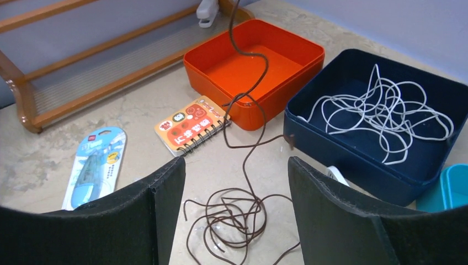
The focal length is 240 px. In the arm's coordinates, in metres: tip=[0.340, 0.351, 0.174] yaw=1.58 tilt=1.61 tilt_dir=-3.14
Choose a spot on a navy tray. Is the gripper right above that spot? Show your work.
Navy tray: at (350, 151)
Where the gripper would land: (253, 243)
Error right in the picture ≈ 0.118 m
Error up in the picture ≈ 0.079 m
Picture right, in the arm's axes = (cos(yaw), sin(yaw)) = (cos(1.58), sin(1.58)) = (-0.009, 1.000)
Picture up, in the arm's axes = (-sin(yaw), cos(yaw)) = (-1.000, -0.009)
Move = error right × picture right + error up × picture up = 0.118 × (-0.009, 1.000) + 0.079 × (-1.000, -0.009) = (-0.080, 0.117) m
Target = tip + move = (0.340, 0.351) + (-0.080, 0.117) = (0.260, 0.468) m
Distance to move = √((-0.080)² + 0.117²) = 0.142 m
Lined up (within 0.02 m)? 0.142 ≥ 0.02, so no
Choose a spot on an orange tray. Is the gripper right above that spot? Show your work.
Orange tray: at (223, 72)
Where the gripper would land: (253, 243)
Error right in the picture ≈ -0.045 m
Error up in the picture ≈ 0.319 m
Picture right, in the arm's axes = (cos(yaw), sin(yaw)) = (cos(1.58), sin(1.58)) = (-0.009, 1.000)
Picture up, in the arm's axes = (-sin(yaw), cos(yaw)) = (-1.000, -0.009)
Move = error right × picture right + error up × picture up = -0.045 × (-0.009, 1.000) + 0.319 × (-1.000, -0.009) = (-0.319, -0.048) m
Target = tip + move = (0.340, 0.351) + (-0.319, -0.048) = (0.021, 0.303) m
Distance to move = √((-0.319)² + (-0.048)²) = 0.323 m
Lined up (within 0.02 m)? 0.323 ≥ 0.02, so no
